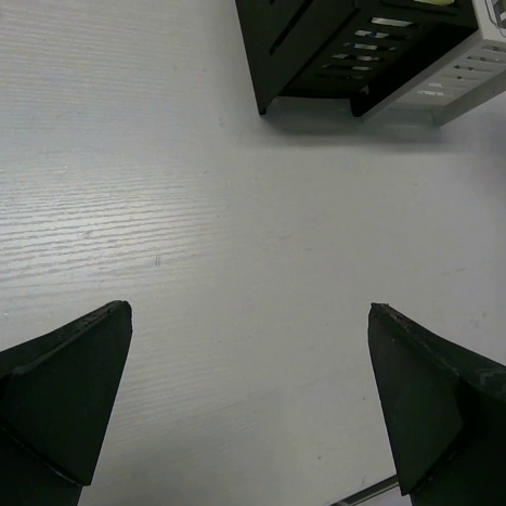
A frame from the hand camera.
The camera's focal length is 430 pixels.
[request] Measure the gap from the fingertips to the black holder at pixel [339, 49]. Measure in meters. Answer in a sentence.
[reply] The Euclidean distance from the gripper fingertips to the black holder at pixel [339, 49] is 0.209 meters.
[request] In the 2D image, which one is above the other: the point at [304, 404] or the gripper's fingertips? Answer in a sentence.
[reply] The gripper's fingertips appear above the point at [304, 404] in the 2D image.
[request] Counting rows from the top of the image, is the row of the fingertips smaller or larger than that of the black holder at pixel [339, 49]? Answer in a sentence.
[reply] The row number is larger for the fingertips.
